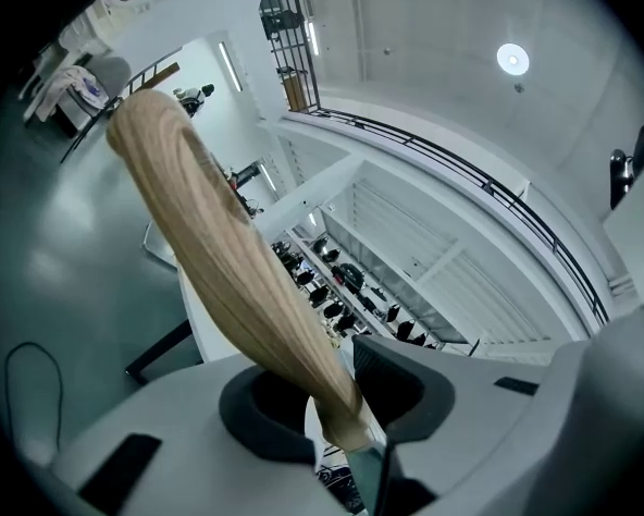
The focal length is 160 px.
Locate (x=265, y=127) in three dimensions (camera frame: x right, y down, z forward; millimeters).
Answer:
(-1398, -3171, 3321)

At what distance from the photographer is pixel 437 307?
3.596 ft

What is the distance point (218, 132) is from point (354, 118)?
3.228m

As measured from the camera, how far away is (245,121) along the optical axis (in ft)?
10.841

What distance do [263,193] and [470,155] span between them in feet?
18.096

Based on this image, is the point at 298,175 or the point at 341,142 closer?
the point at 341,142

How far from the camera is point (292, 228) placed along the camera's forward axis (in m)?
1.763

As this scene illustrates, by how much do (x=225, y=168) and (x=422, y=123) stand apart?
496.5 centimetres

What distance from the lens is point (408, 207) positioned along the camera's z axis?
2115 millimetres

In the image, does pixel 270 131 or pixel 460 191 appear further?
pixel 270 131

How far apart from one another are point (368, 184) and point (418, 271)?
189.7 cm

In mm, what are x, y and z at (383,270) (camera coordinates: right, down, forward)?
(618, 126, 1583)

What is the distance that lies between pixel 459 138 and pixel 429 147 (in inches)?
41.19

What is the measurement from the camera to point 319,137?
223.6cm

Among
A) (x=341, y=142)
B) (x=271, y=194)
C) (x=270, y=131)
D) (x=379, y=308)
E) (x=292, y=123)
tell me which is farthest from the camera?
(x=271, y=194)

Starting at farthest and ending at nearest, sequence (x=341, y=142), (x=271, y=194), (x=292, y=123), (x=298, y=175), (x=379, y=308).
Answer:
(x=271, y=194)
(x=298, y=175)
(x=292, y=123)
(x=341, y=142)
(x=379, y=308)

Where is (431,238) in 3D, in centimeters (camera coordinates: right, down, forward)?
(158.7, -28.3, 210.5)

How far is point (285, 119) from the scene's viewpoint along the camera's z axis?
2.942 metres

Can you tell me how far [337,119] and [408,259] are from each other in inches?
129.66

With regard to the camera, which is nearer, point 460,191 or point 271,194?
point 460,191

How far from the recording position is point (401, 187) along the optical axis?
165.6cm

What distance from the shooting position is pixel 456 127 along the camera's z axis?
6.768 ft

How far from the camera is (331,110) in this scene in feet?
10.090
